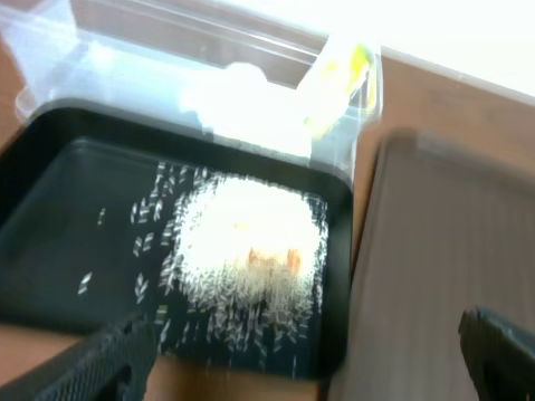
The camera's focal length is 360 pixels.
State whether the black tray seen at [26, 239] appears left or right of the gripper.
left
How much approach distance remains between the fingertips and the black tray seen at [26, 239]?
15.2 cm
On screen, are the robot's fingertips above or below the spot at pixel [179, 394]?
above
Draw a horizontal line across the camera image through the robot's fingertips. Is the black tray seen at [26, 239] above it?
yes
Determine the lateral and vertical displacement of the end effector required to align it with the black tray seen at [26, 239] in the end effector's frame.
left: 20.4 cm, then down: 6.9 cm
